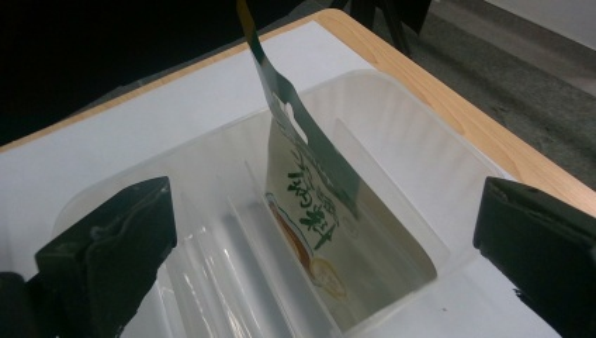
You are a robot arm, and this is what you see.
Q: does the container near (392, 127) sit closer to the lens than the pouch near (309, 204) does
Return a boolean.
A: False
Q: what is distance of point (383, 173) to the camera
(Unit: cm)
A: Approximately 24 cm.
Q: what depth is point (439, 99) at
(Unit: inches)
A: 14 in, roughly.
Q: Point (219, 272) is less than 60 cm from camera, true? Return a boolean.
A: True
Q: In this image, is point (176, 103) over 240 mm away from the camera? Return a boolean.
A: True
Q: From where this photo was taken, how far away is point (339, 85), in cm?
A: That's 23 cm.
